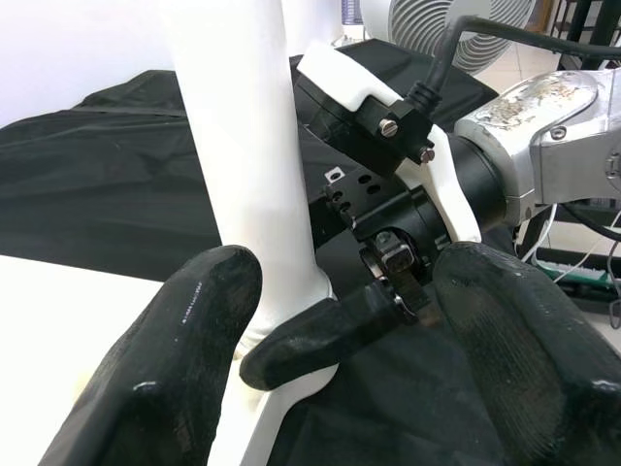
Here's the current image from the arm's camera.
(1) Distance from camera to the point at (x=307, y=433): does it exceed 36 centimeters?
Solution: No
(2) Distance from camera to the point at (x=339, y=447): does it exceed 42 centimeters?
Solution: No
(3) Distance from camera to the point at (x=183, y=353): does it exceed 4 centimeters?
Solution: Yes
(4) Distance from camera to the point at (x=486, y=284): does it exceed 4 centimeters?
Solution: Yes
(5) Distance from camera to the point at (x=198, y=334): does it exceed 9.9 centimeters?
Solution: No
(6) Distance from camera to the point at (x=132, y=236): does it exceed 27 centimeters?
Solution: Yes
